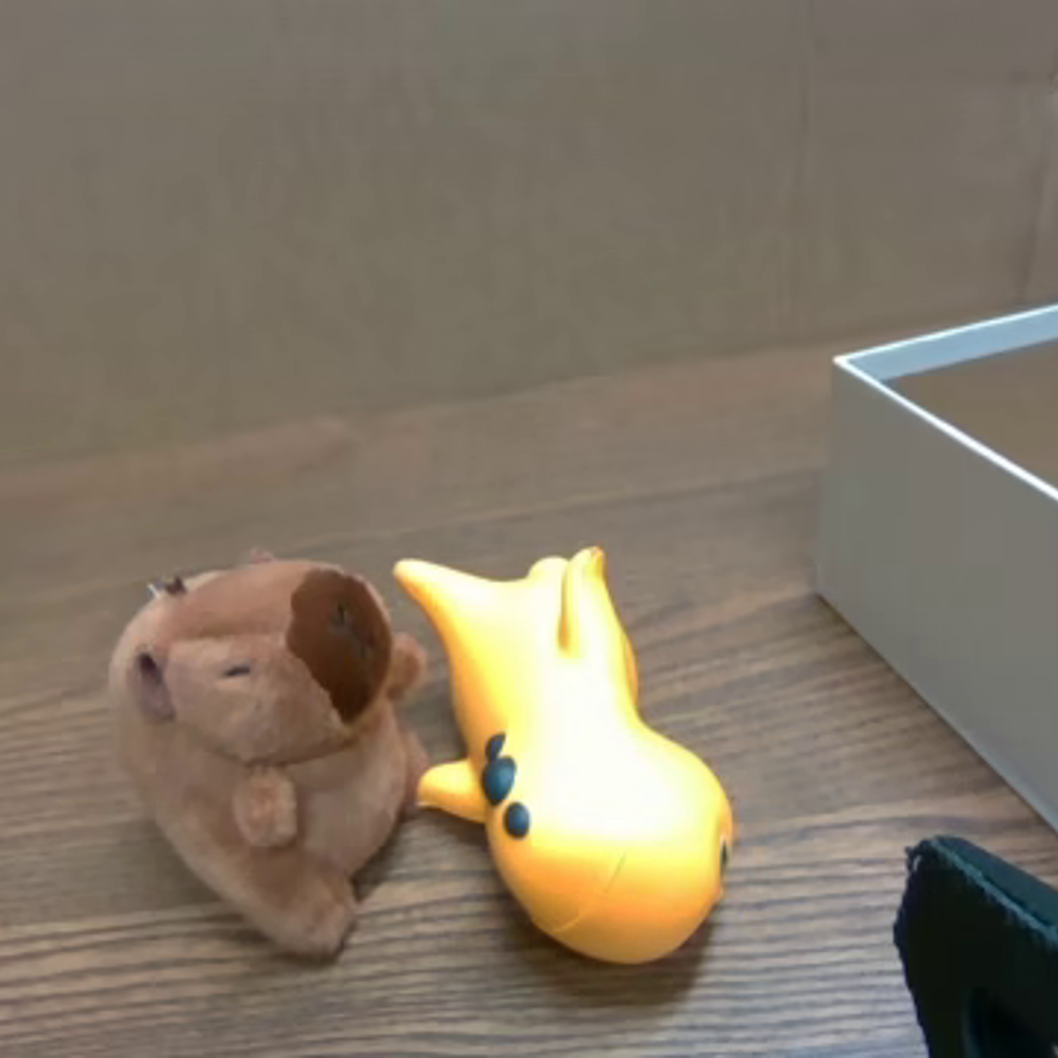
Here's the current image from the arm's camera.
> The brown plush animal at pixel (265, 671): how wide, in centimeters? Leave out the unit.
10.1
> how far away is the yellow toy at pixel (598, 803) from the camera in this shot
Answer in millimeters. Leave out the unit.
236
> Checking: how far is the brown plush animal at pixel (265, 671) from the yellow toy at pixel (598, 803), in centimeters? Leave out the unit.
9.0
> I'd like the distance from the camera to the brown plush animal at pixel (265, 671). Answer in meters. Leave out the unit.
0.245
